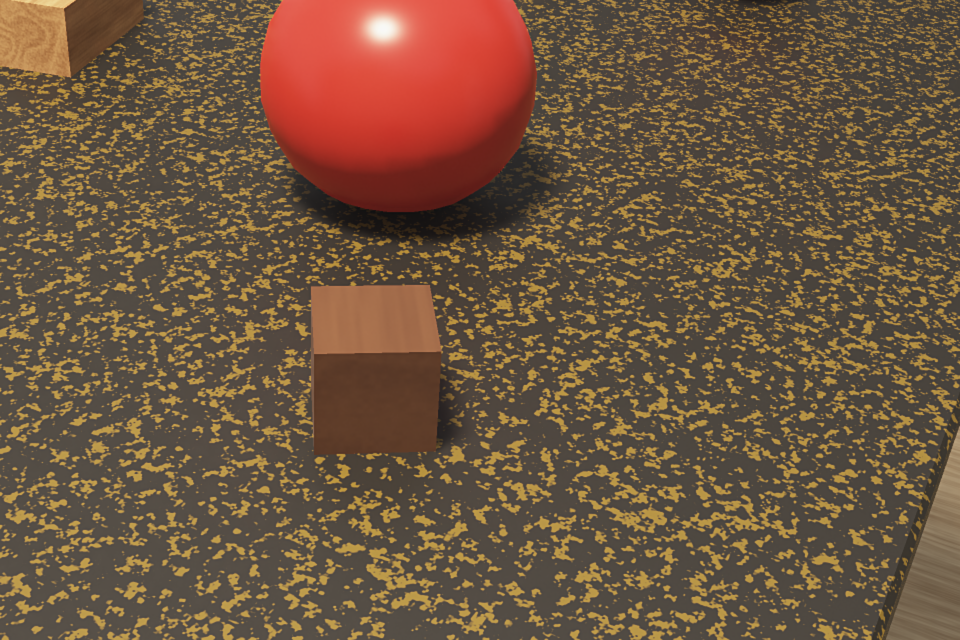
estimated depth of the block at (374,369):
0.333m.
estimated depth of the surface at (417,7):
0.400m.
estimated depth of the surface at (343,388):
0.335m.
estimated depth of the surface at (295,208):
0.446m.
estimated depth of the surface at (25,630):
0.291m.
